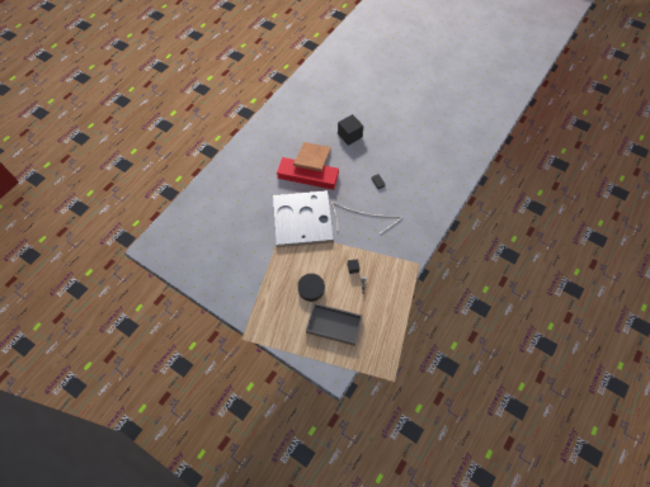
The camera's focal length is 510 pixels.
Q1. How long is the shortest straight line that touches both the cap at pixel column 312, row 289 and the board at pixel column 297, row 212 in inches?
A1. 3.0 inches.

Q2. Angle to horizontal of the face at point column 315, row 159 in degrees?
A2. 20°.

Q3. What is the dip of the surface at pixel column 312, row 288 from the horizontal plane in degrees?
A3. 1°.

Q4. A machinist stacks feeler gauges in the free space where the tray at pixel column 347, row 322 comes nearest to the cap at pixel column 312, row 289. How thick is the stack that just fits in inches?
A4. 0.4 inches.

